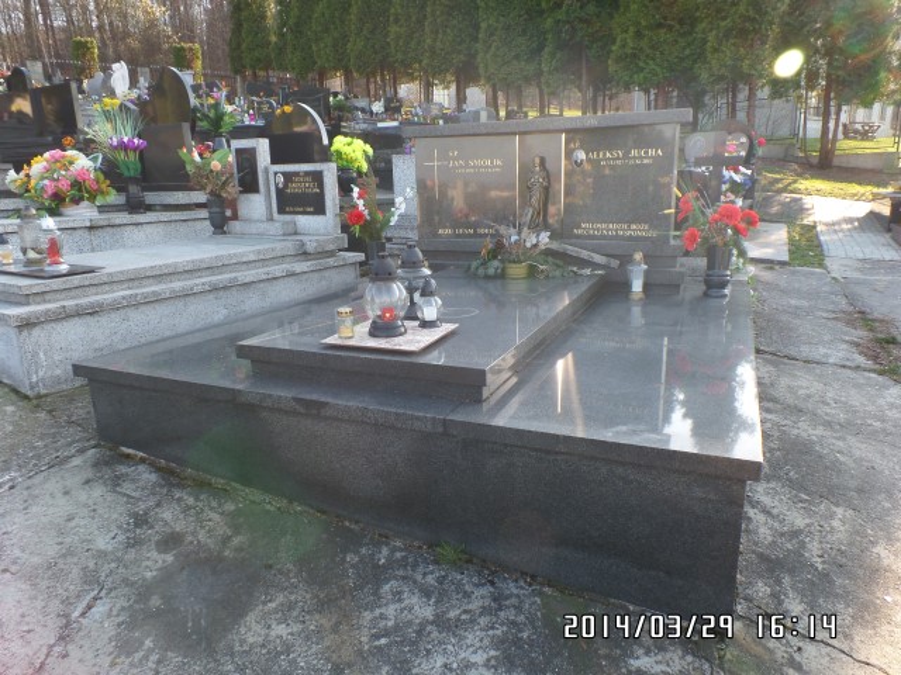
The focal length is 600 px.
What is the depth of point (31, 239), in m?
3.038
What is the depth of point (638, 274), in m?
3.387
